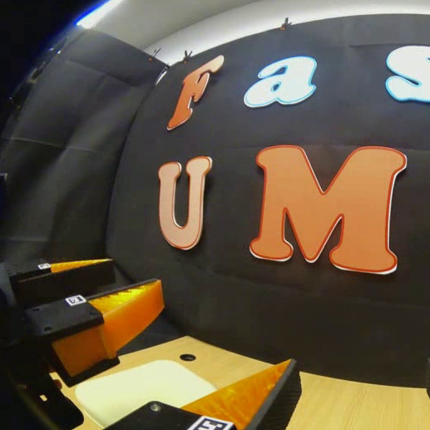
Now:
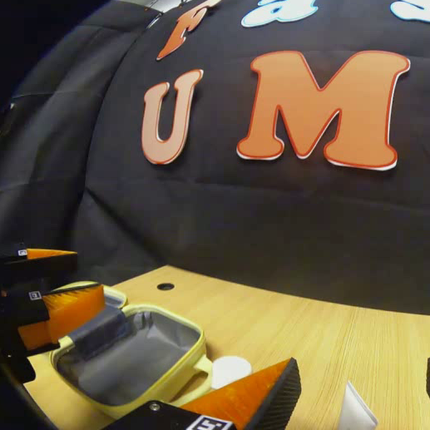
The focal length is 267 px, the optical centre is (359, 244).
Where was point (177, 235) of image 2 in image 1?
[198, 314]
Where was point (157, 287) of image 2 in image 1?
[180, 357]
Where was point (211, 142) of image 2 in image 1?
[226, 235]
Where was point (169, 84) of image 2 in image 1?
[181, 166]
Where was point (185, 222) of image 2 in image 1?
[206, 304]
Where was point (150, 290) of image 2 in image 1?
[174, 361]
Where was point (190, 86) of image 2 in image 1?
[201, 174]
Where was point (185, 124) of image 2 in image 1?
[199, 214]
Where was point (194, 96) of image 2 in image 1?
[206, 185]
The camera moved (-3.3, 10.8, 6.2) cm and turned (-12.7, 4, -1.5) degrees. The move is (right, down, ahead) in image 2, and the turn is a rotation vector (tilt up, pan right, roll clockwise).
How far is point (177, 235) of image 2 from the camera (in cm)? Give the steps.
In image 1: (198, 314)
Lens distortion: too large to triangulate
Depth by eye ≈ 64.2 cm
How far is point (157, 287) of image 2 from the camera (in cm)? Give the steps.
In image 1: (180, 357)
Lens distortion: too large to triangulate
Depth by eye ≈ 58.5 cm
